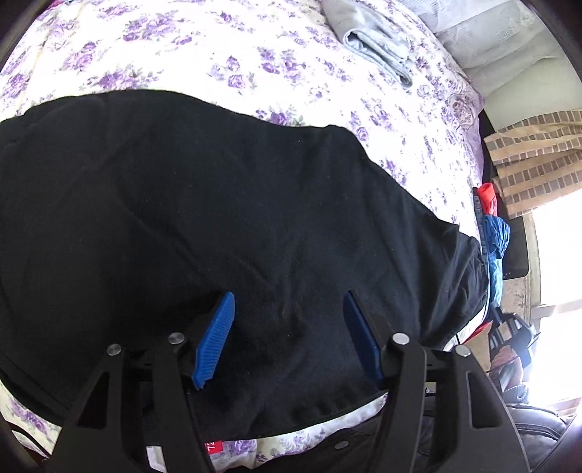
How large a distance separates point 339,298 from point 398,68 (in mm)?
503

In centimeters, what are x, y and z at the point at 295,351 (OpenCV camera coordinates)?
(0.4, 7.3, 13.2)

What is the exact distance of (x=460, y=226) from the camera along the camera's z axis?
367mm

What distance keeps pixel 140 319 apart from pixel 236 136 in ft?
0.398

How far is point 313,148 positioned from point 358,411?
24.5 centimetres

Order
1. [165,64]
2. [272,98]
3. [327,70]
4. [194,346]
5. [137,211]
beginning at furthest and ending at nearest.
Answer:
[327,70]
[272,98]
[165,64]
[137,211]
[194,346]

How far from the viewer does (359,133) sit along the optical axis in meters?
0.234

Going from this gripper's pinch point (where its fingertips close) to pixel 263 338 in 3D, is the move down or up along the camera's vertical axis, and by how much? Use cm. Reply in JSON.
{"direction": "down", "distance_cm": 2.5}

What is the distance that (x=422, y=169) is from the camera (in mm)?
298

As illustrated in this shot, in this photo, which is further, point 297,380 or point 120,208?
point 297,380

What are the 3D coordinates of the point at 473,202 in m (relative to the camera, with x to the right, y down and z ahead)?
(0.549, -0.107, 0.488)

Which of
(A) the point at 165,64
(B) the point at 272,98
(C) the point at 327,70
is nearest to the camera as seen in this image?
(A) the point at 165,64

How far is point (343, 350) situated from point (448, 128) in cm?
73.4

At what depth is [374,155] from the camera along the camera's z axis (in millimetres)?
240

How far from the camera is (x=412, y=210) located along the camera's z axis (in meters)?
0.233

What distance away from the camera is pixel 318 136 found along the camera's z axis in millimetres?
172

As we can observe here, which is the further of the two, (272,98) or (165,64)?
(272,98)

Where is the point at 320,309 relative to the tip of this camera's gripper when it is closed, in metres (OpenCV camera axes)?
(0.022, 0.014, 0.017)

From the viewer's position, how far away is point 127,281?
82 millimetres

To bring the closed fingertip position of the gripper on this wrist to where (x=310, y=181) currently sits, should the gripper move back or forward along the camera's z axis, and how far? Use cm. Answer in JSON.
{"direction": "forward", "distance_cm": 2.8}

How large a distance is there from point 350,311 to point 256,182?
0.091 meters

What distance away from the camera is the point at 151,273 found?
0.297 ft

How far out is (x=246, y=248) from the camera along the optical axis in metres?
0.123

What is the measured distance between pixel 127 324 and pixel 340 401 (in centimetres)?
15.7

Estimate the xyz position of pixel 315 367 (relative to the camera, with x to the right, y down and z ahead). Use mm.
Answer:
(19, 91, 138)

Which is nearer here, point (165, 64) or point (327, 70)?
point (165, 64)

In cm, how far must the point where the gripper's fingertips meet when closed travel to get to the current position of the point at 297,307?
1.4
